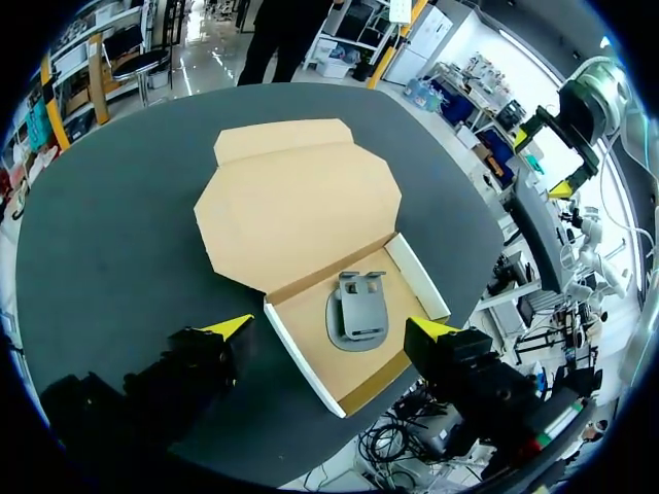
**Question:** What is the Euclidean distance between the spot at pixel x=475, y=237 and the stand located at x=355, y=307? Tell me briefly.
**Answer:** About 37.6 cm, straight-line.

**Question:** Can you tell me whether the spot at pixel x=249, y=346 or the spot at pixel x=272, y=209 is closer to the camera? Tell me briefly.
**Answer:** The nearer one is the spot at pixel x=249, y=346.

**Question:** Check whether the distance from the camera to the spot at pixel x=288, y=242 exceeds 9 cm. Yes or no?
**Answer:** yes

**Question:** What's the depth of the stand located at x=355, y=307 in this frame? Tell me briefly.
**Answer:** Approximately 23.7 cm.

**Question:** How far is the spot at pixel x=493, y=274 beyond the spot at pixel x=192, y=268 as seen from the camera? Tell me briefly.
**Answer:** Around 129.5 cm, I think.

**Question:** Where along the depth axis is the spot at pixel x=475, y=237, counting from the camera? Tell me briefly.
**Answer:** Its depth is about 43.1 cm.

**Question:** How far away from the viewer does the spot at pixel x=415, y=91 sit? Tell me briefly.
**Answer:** It's roughly 277.7 cm from the lens.

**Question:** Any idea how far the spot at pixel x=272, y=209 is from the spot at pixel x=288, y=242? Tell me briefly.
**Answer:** 3.8 cm or so.

